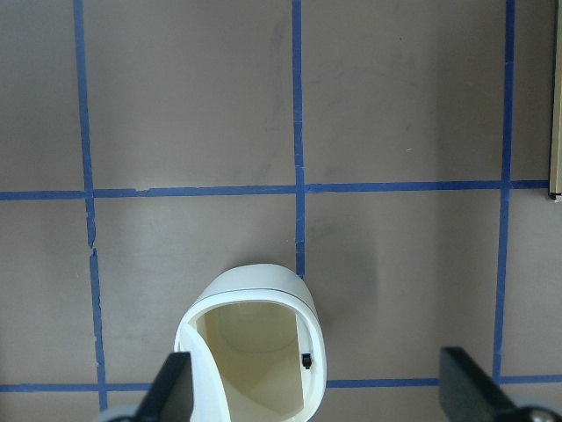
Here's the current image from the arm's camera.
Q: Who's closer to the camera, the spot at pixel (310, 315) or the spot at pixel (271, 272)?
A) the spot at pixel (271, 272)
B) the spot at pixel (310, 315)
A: B
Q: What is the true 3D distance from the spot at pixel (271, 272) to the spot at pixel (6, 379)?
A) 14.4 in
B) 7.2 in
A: A
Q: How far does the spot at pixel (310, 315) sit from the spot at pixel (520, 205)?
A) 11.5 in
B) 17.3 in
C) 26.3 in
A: A
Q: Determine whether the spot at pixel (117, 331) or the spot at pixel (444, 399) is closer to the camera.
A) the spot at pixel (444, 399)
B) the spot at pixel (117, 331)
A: A
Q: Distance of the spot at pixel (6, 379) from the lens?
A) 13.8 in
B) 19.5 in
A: B
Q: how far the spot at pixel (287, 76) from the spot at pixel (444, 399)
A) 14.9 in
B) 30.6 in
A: A
